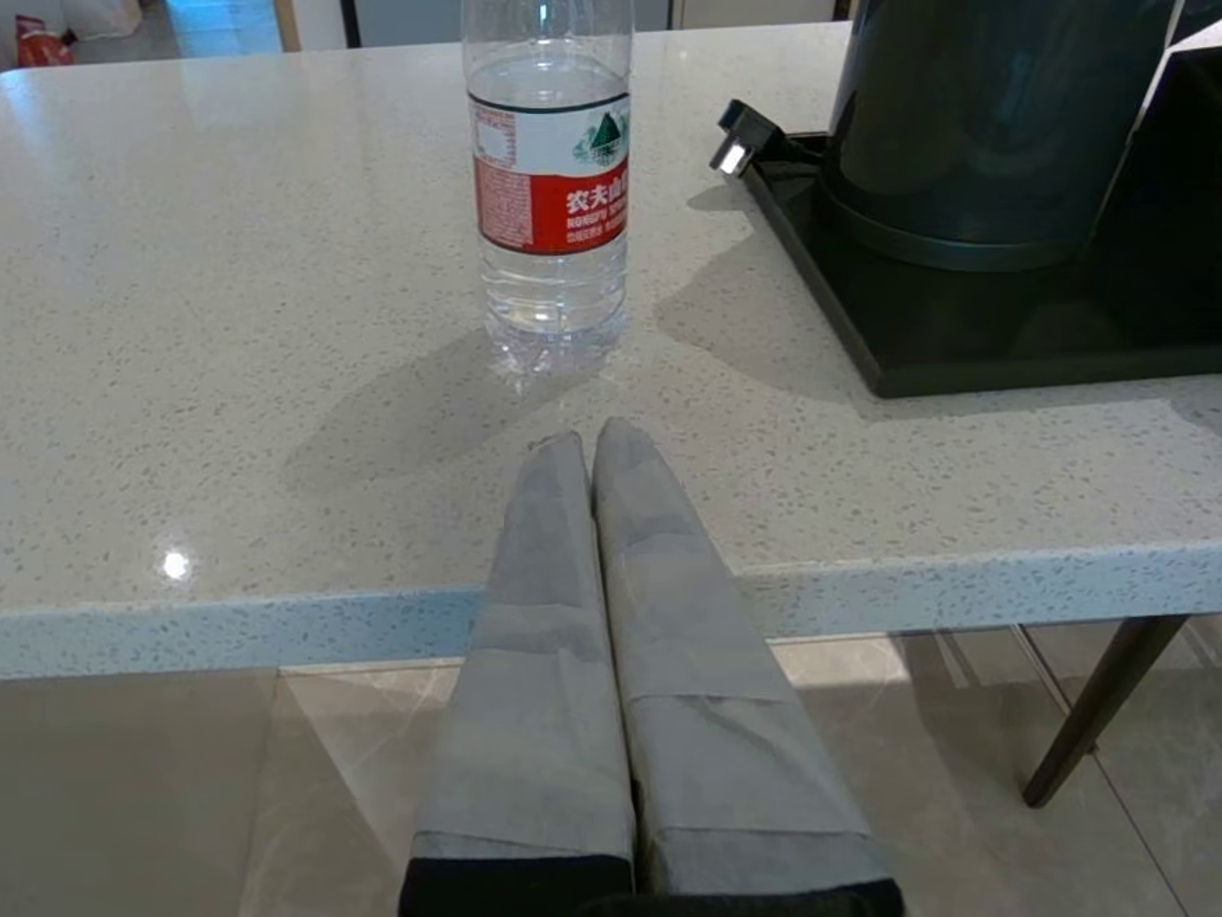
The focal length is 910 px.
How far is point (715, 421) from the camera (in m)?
0.383
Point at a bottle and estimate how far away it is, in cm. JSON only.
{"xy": [550, 46], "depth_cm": 31.7}
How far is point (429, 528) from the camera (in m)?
0.343
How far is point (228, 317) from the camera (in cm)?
45.5
